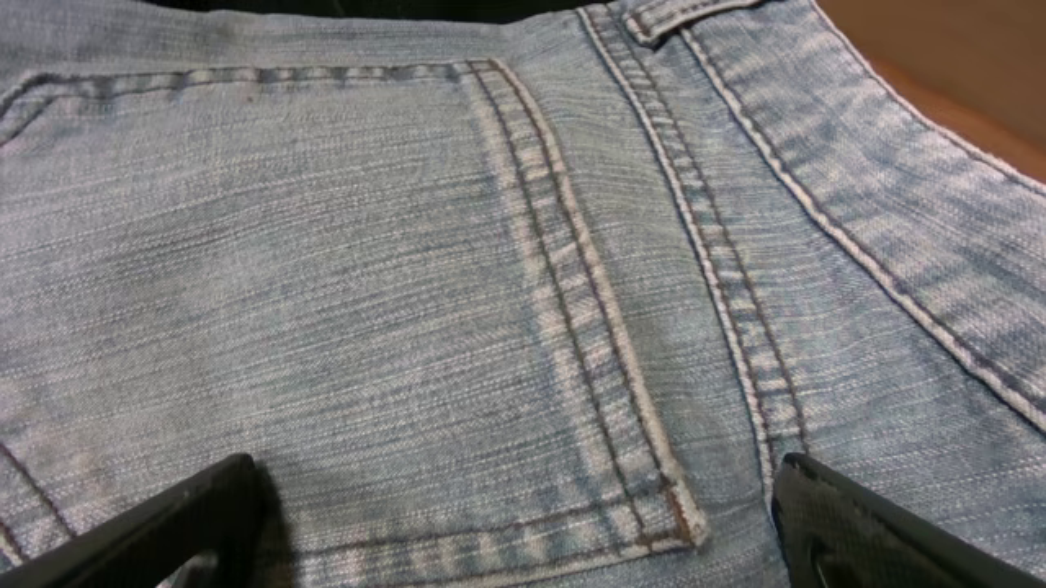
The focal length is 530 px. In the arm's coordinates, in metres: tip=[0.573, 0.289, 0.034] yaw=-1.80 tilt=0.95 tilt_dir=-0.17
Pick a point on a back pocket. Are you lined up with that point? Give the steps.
Back pocket: pixel (306, 294)
Where the gripper would land if it went straight down: (520, 486)
Offset right in the picture ≈ -0.047 m
Offset up in the picture ≈ 0.038 m
Picture right, in the arm's axes = (cos(yaw), sin(yaw)) = (cos(-1.80), sin(-1.80)) = (-0.227, -0.974)
Picture up, in the arm's axes = (-sin(yaw), cos(yaw)) = (0.974, -0.227)
Move = offset right × picture right + offset up × picture up = -0.047 × (-0.227, -0.974) + 0.038 × (0.974, -0.227) = (0.048, 0.037) m
Goal = tip + move = (0.573, 0.289) + (0.048, 0.037) = (0.621, 0.326) m
Distance to move = √(0.048² + 0.037²) = 0.061 m
Lined up (within 0.02 m)? 0.061 ≥ 0.02, so no
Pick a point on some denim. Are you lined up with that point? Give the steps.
Denim: pixel (362, 280)
Where the gripper would land if it went straight down: (520, 486)
Offset right in the picture ≈ -0.036 m
Offset up in the picture ≈ 0.043 m
Picture right, in the arm's axes = (cos(yaw), sin(yaw)) = (cos(-1.80), sin(-1.80)) = (-0.227, -0.974)
Picture up, in the arm's axes = (-sin(yaw), cos(yaw)) = (0.974, -0.227)
Move = offset right × picture right + offset up × picture up = -0.036 × (-0.227, -0.974) + 0.043 × (0.974, -0.227) = (0.050, 0.025) m
Goal = tip + move = (0.573, 0.289) + (0.050, 0.025) = (0.623, 0.314) m
Distance to move = √(0.050² + 0.025²) = 0.056 m
Lined up (within 0.02 m)? 0.056 ≥ 0.02, so no
